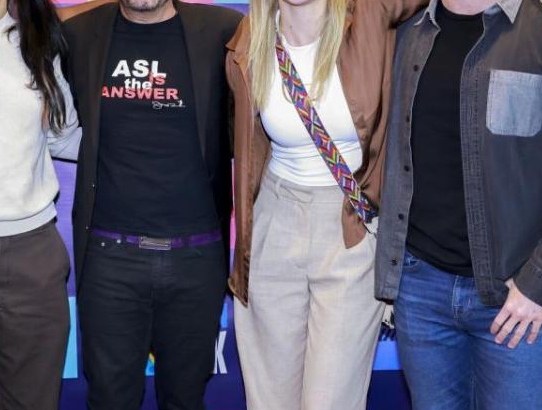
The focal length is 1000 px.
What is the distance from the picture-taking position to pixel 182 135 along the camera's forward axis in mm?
2730

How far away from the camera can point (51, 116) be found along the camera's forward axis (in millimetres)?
2666

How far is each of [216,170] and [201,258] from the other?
0.84 feet

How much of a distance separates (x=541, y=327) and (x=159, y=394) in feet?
3.58

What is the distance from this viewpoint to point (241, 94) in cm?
270

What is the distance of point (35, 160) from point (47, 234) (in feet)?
0.68

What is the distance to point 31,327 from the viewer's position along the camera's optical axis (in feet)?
8.75

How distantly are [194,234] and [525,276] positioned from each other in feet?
2.87

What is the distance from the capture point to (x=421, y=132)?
2561 millimetres

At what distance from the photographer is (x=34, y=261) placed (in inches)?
103

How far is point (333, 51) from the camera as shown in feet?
8.65

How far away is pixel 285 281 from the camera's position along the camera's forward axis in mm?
2697

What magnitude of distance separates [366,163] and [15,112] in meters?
0.93

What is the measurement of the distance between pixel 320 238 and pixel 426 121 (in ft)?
1.32

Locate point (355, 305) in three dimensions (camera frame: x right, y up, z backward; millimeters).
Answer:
(220, -266, -2673)

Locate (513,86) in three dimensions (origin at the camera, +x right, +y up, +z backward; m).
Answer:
(0.56, 0.28, -2.44)

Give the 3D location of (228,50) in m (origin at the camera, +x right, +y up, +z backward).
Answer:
(-0.12, 0.42, -2.76)

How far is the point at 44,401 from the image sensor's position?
2749 mm

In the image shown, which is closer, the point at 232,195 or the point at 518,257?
the point at 518,257

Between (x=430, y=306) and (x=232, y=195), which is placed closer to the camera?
(x=430, y=306)
